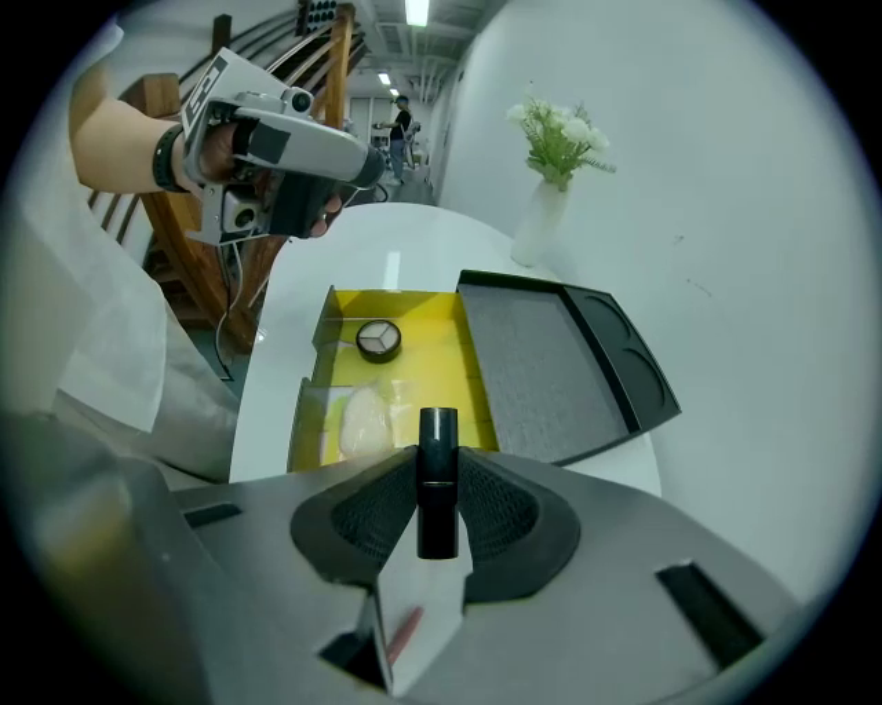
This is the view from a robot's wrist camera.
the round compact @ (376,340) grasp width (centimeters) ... 4.8
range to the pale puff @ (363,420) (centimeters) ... 14.3
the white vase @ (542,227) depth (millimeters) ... 340
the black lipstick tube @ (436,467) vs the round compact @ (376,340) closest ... black lipstick tube
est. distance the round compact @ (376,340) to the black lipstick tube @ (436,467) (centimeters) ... 14.8
